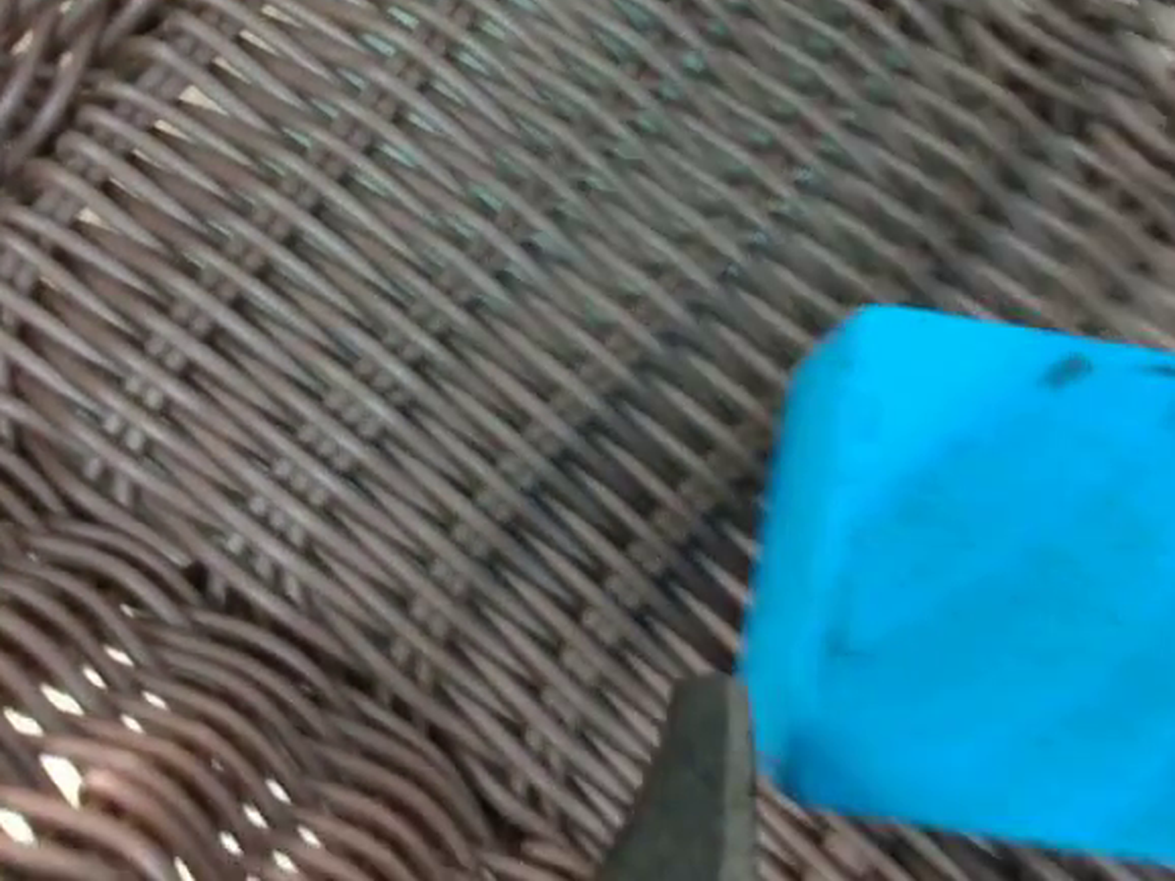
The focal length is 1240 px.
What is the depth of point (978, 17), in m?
0.171
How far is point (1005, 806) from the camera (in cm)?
11.4
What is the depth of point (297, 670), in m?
0.156
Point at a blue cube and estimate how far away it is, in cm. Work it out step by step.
Position in the image: (1023, 621)
Opposite edges: (1003, 837), (1082, 338)
Apparent size = √((1082 - 1003)² + (837 - 338)²) = 505 px
True size ≈ 4.7 cm
Distance from the camera = focal length · true size / apparent size = 1240 · 4.7 / 505 = 11.5 cm
